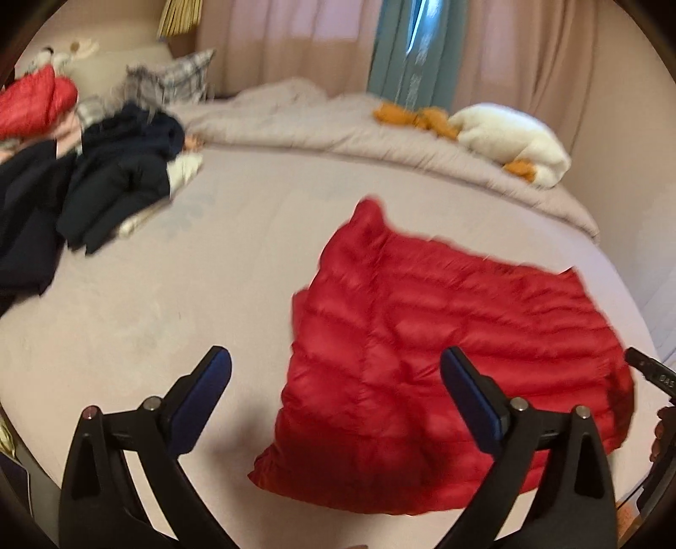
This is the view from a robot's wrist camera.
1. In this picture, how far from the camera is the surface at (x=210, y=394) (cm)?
approx. 8 centimeters
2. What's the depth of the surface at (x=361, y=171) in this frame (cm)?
approx. 58 centimeters
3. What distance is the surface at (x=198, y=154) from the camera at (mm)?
approx. 592 millimeters
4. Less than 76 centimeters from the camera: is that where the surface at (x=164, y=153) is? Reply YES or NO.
YES
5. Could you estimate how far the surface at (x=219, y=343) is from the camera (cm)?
approx. 23 centimeters
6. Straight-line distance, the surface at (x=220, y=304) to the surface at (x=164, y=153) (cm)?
approx. 41 centimeters
